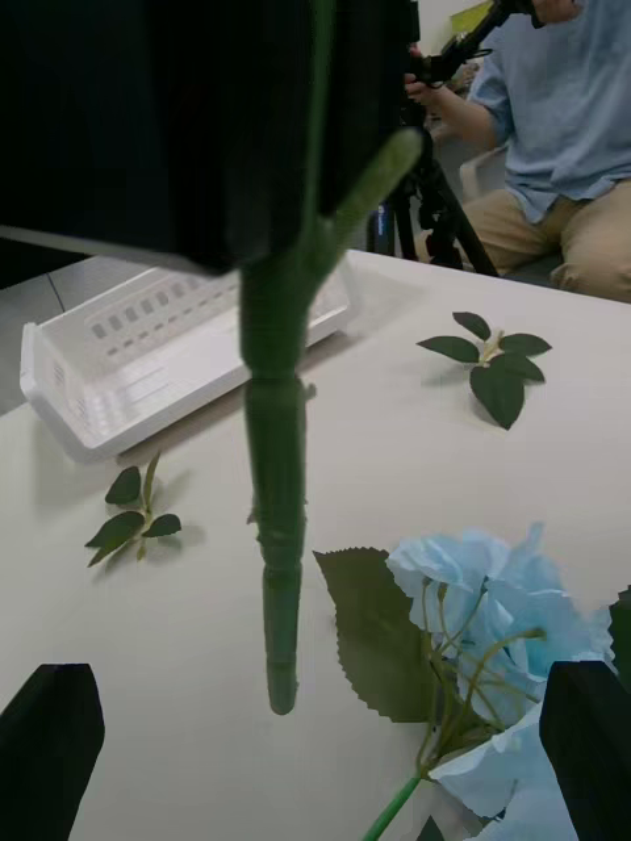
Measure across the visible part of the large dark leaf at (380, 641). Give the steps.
True size ≈ 8.9 cm
Edges: (359, 550), (399, 721)
Apparent size = sqrt((399 - 359)^2 + (721 - 550)^2) = 176 px
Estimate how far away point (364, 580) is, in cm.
29.9
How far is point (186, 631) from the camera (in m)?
0.357
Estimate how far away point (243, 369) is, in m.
0.568
